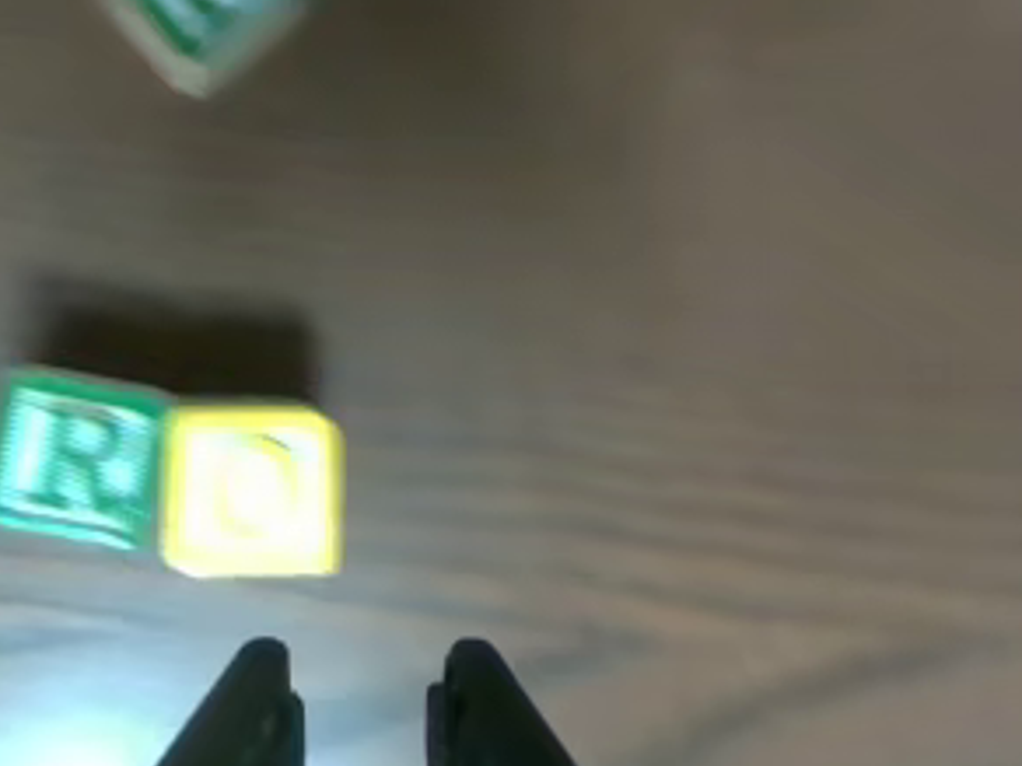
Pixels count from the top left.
### Is a finger opening of 10 mm wide enough for the yellow-faced cube seen at (250, 505)? (Y/N)
N

### Should the yellow-faced cube seen at (250, 505) be moved right or left so that it lands in the horizontal middle of the photo?
Right

